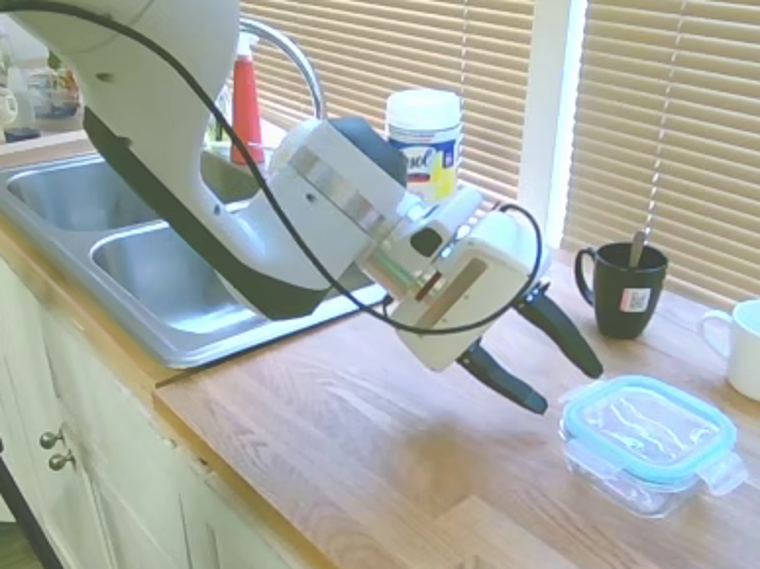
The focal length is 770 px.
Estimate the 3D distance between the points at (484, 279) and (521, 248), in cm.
4.7
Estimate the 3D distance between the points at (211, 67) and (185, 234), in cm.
13.0
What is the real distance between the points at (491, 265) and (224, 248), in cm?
22.9
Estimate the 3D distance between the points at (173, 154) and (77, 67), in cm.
7.3
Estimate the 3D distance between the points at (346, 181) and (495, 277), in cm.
15.9
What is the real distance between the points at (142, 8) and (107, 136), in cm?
9.4
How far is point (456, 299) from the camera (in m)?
0.711
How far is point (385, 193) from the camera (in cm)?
61.3
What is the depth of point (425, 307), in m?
0.746
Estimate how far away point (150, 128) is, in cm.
46.6
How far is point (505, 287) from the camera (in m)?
0.668
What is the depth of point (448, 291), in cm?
71.4
